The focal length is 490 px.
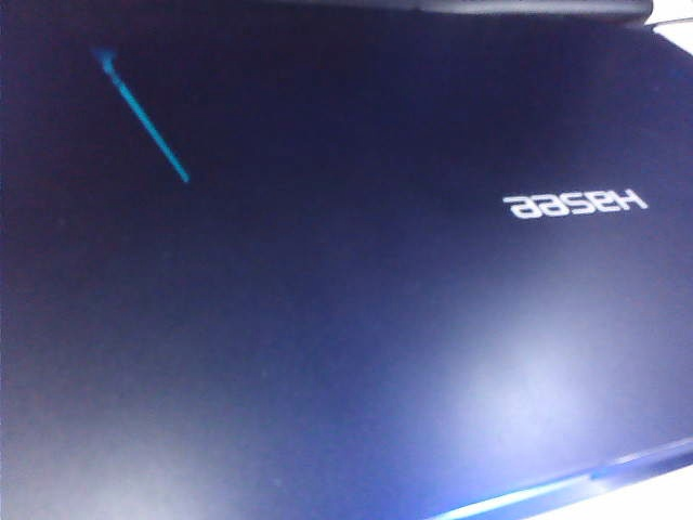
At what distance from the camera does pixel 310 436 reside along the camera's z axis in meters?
0.14
